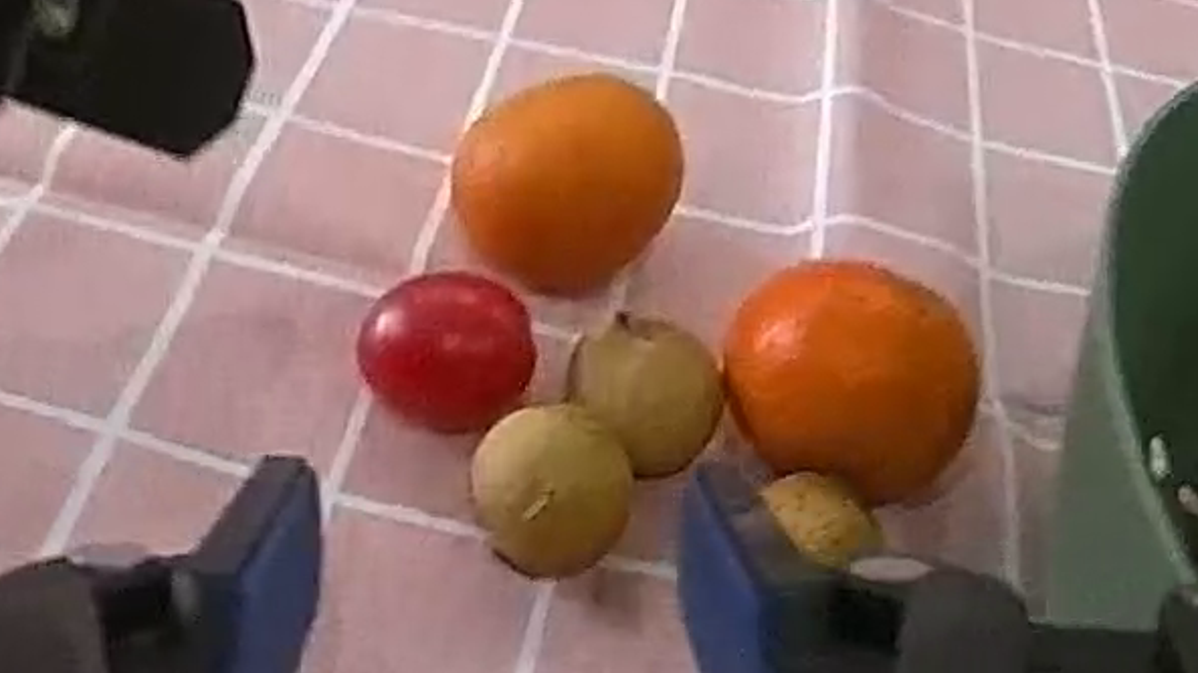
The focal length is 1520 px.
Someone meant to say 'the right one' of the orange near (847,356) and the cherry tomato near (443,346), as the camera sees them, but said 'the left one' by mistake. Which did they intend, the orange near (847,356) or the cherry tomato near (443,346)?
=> the orange
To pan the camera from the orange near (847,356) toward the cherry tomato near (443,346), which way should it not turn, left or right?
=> right
